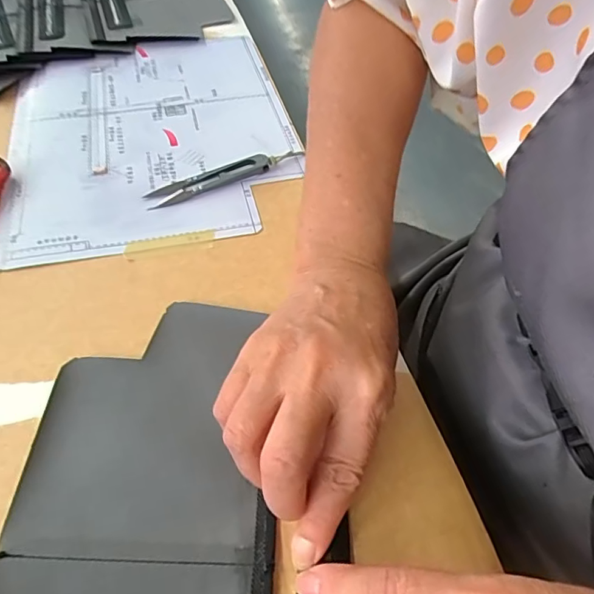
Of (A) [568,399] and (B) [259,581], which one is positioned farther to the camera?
(B) [259,581]

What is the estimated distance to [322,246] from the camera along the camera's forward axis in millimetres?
274

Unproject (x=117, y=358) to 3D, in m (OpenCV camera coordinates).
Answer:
(-0.108, 0.037, 0.291)

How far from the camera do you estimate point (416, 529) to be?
242mm

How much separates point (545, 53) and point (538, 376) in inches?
6.55

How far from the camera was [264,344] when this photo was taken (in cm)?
23.4

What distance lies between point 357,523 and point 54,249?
0.877 feet

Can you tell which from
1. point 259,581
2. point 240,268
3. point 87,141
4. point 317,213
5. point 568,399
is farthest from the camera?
point 87,141

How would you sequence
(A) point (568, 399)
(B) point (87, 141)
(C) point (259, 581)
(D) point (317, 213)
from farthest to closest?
1. (B) point (87, 141)
2. (D) point (317, 213)
3. (C) point (259, 581)
4. (A) point (568, 399)

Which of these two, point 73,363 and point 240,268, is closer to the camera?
point 73,363

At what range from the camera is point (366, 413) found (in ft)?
0.711

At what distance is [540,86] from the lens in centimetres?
24.9

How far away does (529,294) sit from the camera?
0.219 meters

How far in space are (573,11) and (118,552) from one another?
32.7cm

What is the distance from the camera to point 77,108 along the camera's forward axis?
44.7 cm

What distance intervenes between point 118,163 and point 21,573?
0.991 feet

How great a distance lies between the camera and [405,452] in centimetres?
26.3

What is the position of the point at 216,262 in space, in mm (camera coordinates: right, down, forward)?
(-58, -24, 344)

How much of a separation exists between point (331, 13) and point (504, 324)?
228 millimetres

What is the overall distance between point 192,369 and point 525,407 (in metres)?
0.189

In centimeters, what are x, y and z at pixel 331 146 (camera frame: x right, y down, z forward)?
(2.1, -9.1, 29.3)

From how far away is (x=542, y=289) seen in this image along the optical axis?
208 mm

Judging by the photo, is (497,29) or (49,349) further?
(49,349)
